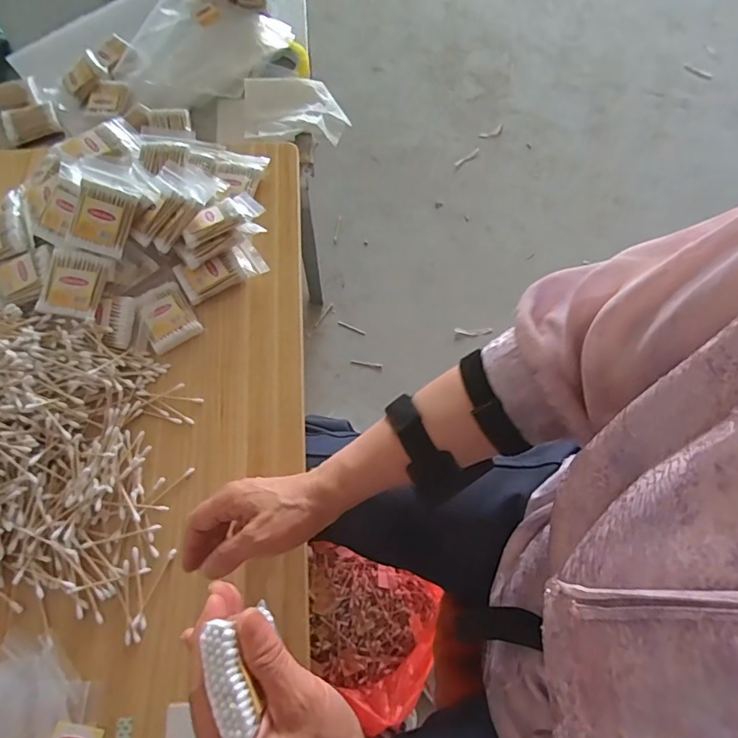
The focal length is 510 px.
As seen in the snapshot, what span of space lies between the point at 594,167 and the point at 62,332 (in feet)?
4.094

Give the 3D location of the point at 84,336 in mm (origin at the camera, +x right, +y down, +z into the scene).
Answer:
(-304, -35, 540)

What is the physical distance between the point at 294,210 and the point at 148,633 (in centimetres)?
50.7

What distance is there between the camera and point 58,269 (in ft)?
1.783

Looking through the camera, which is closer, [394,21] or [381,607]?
[381,607]

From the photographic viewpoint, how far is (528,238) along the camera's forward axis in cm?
119.3

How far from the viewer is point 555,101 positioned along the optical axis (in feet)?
4.448

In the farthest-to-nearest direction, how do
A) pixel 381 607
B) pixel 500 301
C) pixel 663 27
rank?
1. pixel 663 27
2. pixel 500 301
3. pixel 381 607

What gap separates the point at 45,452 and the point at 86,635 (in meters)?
0.176

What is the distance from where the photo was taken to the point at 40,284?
553 millimetres

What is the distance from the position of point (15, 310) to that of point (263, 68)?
19.67 inches

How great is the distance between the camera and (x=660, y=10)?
1414 millimetres

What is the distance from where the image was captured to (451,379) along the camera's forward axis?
381 millimetres

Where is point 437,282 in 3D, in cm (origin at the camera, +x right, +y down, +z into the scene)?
(16.0, -20.2, 117.8)

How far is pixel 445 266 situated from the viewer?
118.8 cm

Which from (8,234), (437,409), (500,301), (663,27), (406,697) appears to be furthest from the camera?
(663,27)

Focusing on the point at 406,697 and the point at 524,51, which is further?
the point at 524,51

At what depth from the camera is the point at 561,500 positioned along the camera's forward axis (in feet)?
0.978

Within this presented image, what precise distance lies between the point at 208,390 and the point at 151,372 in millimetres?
65

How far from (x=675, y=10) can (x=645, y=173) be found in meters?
0.573

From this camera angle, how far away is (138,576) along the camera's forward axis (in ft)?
1.575

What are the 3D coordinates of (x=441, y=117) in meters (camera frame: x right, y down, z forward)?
(0.190, -0.659, 1.327)

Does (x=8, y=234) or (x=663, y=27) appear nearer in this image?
(x=8, y=234)
